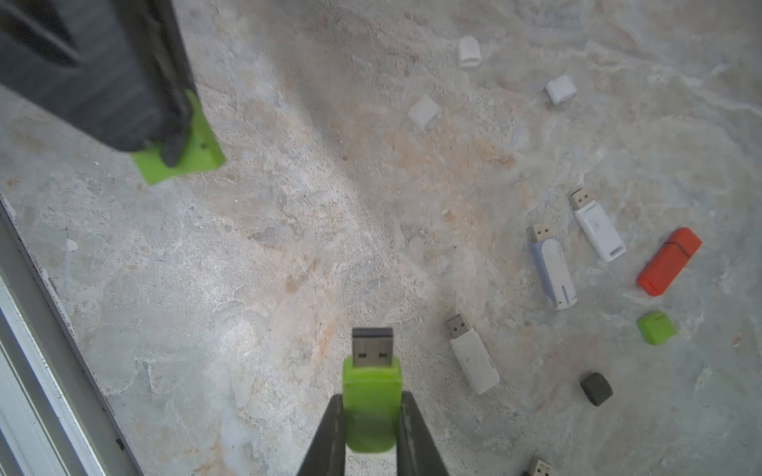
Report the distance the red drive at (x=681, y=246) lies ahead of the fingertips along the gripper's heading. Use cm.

12.5

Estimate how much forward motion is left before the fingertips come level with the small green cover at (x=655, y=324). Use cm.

9.5

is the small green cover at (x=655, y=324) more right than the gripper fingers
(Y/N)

Y

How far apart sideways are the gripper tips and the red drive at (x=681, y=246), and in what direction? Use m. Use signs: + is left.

-0.238

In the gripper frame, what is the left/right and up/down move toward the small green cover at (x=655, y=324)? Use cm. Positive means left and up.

(-21.1, -4.6)

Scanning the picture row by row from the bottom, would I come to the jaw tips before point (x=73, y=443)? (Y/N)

N

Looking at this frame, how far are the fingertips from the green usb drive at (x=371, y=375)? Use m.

0.020

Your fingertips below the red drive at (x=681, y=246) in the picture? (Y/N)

Y

